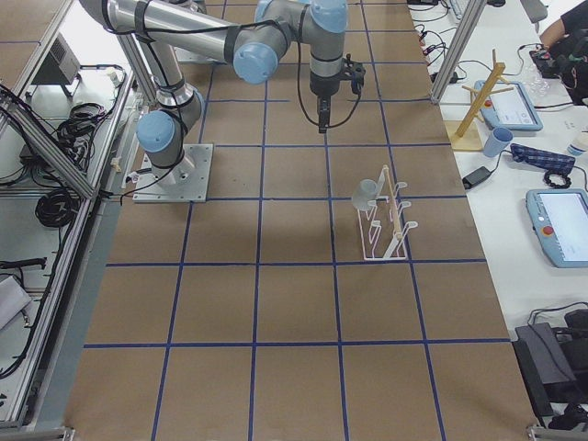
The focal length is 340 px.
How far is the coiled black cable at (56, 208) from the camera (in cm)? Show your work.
Edge pixels: (49, 225), (64, 190)
Actual size: about 21.3 cm
Size in pixels = sqrt((64 - 49)^2 + (225 - 190)^2) = 38 px
Depth = focal length * actual size / size in pixels = 340 * 21.3 / 38 = 190.6 cm
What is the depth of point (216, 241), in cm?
110.2
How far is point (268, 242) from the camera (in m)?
1.100
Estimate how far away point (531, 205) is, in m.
1.203
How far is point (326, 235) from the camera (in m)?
1.109
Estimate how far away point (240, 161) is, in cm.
126.1
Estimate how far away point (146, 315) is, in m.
0.984
